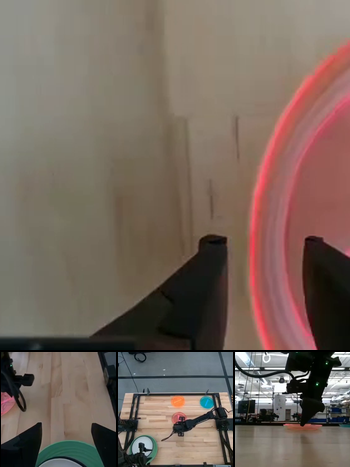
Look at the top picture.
**I'm wondering how far point x=181, y=49 is from point x=103, y=247.
a: 0.03m
b: 0.07m**
b: 0.07m

**Tell me if point x=185, y=126 is nearer to the camera than 0.2m.
a: No
b: Yes**
b: Yes

**What's the distance to point x=188, y=329 from the camera position?
a: 0.06m
b: 0.28m
c: 0.13m
d: 0.60m**
a: 0.06m

**Let me know the depth of point x=182, y=75.
a: 0.20m
b: 0.13m**
b: 0.13m

**Estimate the distance from the camera to point x=183, y=57.
a: 0.03m
b: 0.06m
c: 0.13m**
c: 0.13m

**Point x=39, y=30 is how far from the camera?
a: 0.44m
b: 0.23m
c: 0.84m
d: 0.12m**
d: 0.12m

**If I drew a straight line from point x=188, y=329 to point x=183, y=57, how long would it be?
a: 0.05m
b: 0.28m
c: 0.16m
d: 0.09m**
d: 0.09m

